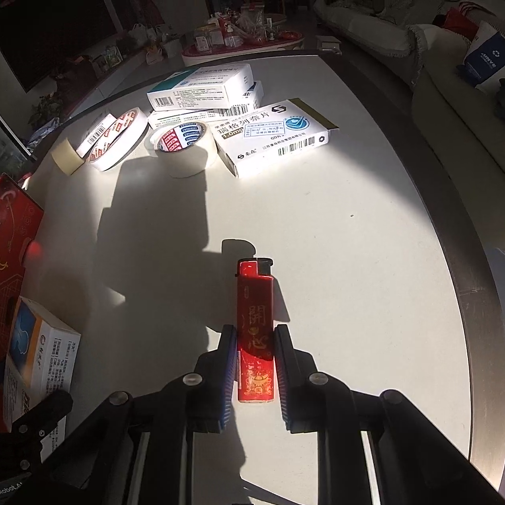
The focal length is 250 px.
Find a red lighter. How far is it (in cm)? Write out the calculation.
Position in the image: (254, 299)
Endpoints: (238, 330), (272, 330)
Size in the image = 272 − 238 = 34 px
Real size ≈ 1.6 cm
Depth = focal length × real size ÷ size in the image = 250 × 1.6 ÷ 34 = 11.8 cm
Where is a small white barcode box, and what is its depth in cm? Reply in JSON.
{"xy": [274, 131], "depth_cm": 18.5}
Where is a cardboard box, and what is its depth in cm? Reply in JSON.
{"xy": [221, 85], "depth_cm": 17.7}
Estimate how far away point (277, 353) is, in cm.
10.3
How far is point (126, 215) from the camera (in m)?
0.193
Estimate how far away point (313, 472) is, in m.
0.099
